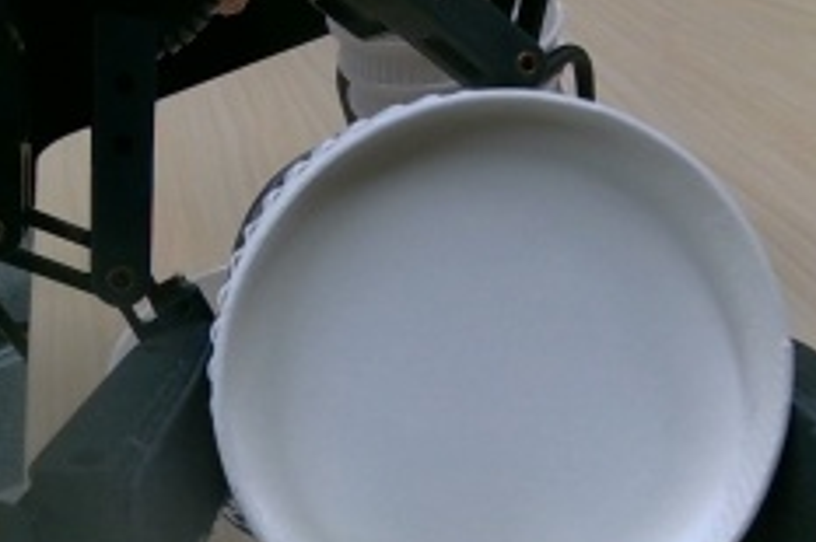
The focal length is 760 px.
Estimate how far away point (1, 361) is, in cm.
145.6
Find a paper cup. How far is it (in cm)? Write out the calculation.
Location: (502, 365)
Endpoints: (215, 377), (789, 377)
Apparent span = 789 - 215 = 574 px
Real span ≈ 5.9 cm
Distance = focal length * real span / apparent span = 760 * 5.9 / 574 = 7.8 cm
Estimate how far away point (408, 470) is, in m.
0.081
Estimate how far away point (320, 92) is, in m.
0.536
